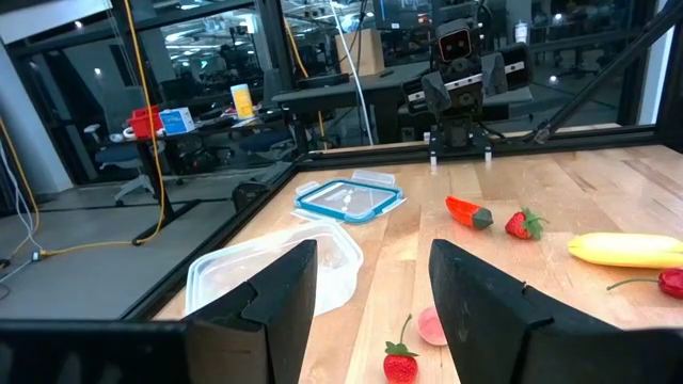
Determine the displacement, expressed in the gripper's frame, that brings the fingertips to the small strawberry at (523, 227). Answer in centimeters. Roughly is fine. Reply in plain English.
In the end effector's own frame, reaching the small strawberry at (523, 227) takes a move of 20 centimetres right, 12 centimetres down and 28 centimetres forward.
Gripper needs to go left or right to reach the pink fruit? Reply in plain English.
Right, no doubt.
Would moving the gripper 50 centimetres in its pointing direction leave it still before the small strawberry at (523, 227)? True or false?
false
